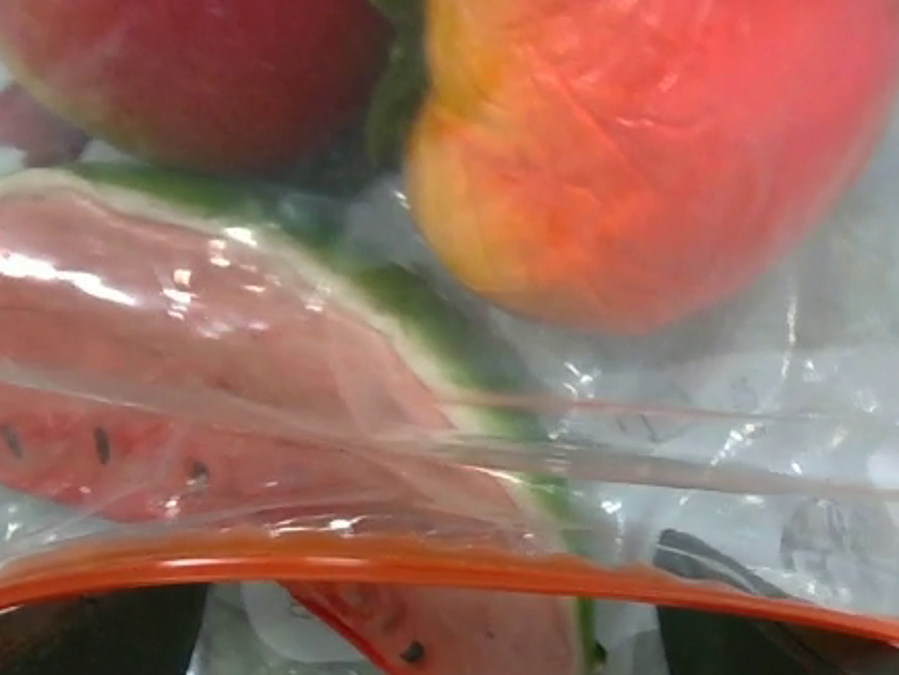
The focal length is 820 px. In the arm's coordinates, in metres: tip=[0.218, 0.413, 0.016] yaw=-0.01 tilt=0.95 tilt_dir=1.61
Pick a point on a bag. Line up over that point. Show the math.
Bag: pixel (427, 299)
Spot straight below the gripper: (426, 552)
Gap right in the image ≈ 0.002 m
Gap up in the image ≈ 0.043 m
Image right, in the arm's axes = (cos(yaw), sin(yaw)) = (cos(-0.01), sin(-0.01)) = (1.000, -0.010)
Image up, in the arm's axes = (-sin(yaw), cos(yaw)) = (0.010, 1.000)
Move = gap right × image right + gap up × image up = 0.002 × (1.000, -0.010) + 0.043 × (0.010, 1.000) = (0.002, 0.043) m
New position = tip + move = (0.218, 0.413) + (0.002, 0.043) = (0.220, 0.456) m
Length of the move = √(0.002² + 0.043²) = 0.043 m
Already lined up (within 0.02 m)? 0.043 ≥ 0.02, so no
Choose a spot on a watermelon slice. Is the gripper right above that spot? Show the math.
Watermelon slice: pixel (123, 274)
Spot straight below the gripper: (426, 552)
Gap right in the image ≈ -0.044 m
Gap up in the image ≈ 0.045 m
Image right, in the arm's axes = (cos(yaw), sin(yaw)) = (cos(-0.01), sin(-0.01)) = (1.000, -0.010)
Image up, in the arm's axes = (-sin(yaw), cos(yaw)) = (0.010, 1.000)
Move = gap right × image right + gap up × image up = -0.044 × (1.000, -0.010) + 0.045 × (0.010, 1.000) = (-0.044, 0.045) m
New position = tip + move = (0.218, 0.413) + (-0.044, 0.045) = (0.174, 0.458) m
Length of the move = √((-0.044)² + 0.045²) = 0.063 m
Lined up (within 0.02 m)? 0.063 ≥ 0.02, so no
